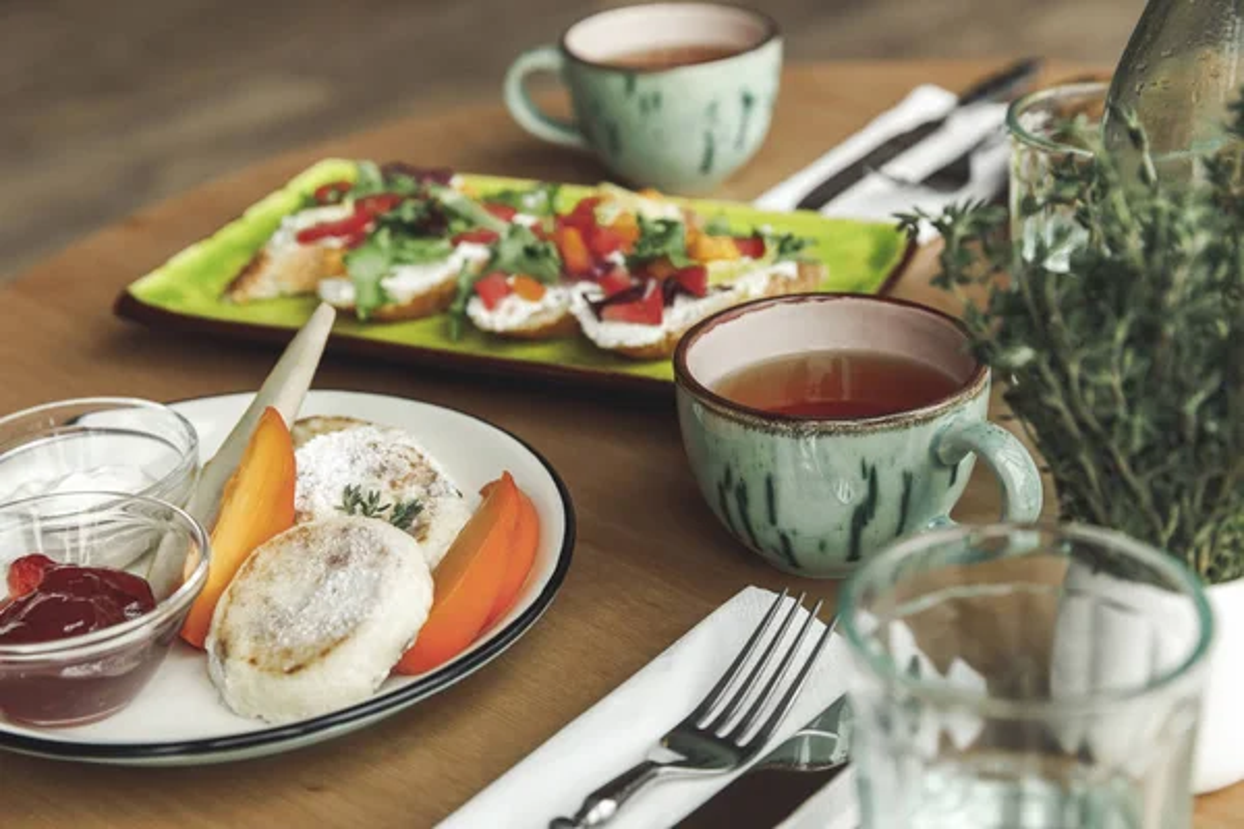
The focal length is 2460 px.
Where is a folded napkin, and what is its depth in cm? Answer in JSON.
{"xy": [909, 162], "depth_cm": 115.4}
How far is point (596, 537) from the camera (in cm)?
88.8
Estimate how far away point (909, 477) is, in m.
0.82
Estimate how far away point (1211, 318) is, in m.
0.69
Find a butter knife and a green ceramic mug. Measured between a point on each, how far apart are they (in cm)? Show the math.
Butter knife: at (921, 131), depth ≈ 117.0 cm
Green ceramic mug: at (840, 461), depth ≈ 81.7 cm
Difference across the image ≈ 16.6 cm
Depth difference = 117.0 − 81.7 = 35.3 cm
Total distance = √(difference across the image² + depth difference²) = √(16.6² + 35.3²) = 39.0 cm
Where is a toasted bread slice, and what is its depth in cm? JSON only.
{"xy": [701, 313], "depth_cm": 98.8}
